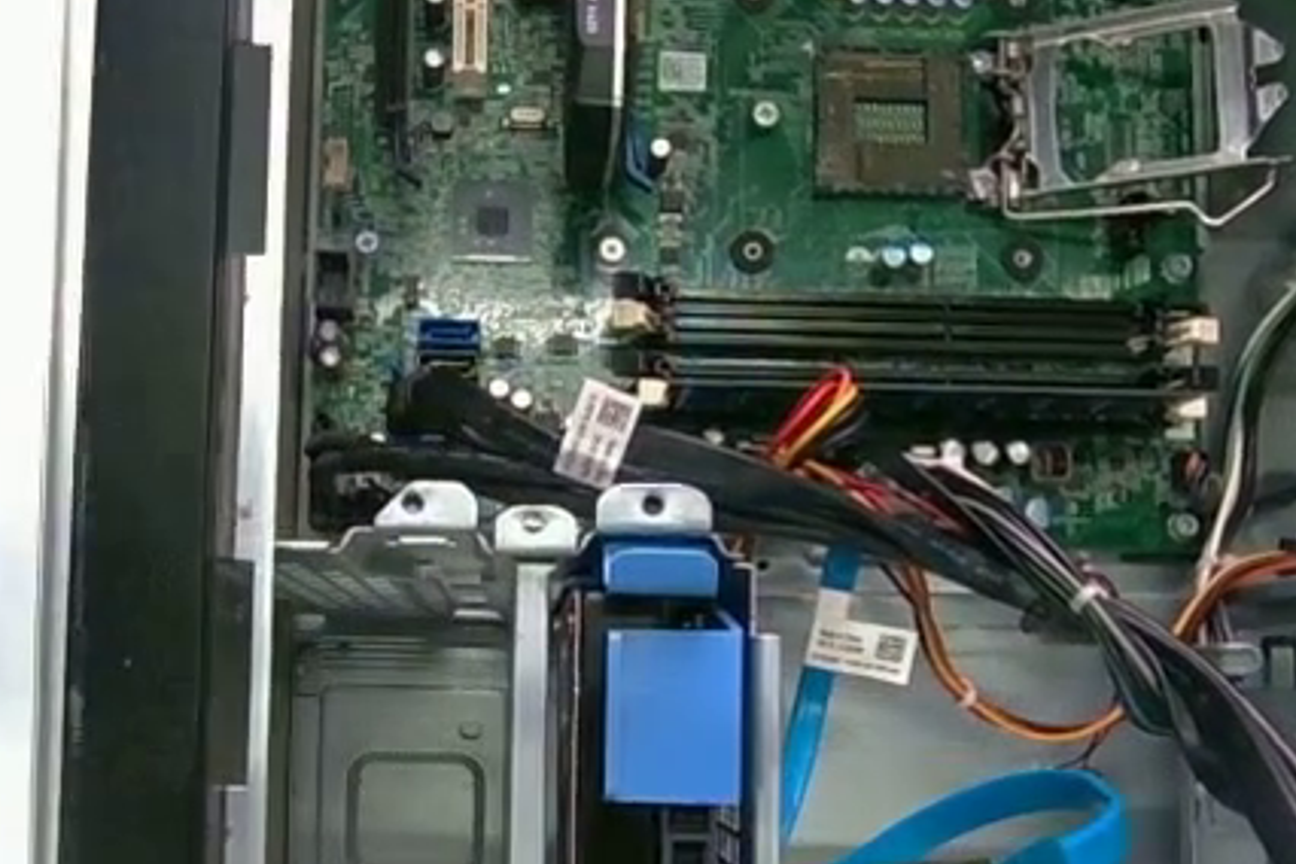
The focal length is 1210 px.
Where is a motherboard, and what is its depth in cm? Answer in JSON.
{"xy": [667, 129], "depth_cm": 33.3}
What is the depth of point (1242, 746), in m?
0.237
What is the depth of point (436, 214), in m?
0.329
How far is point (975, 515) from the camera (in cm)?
27.2
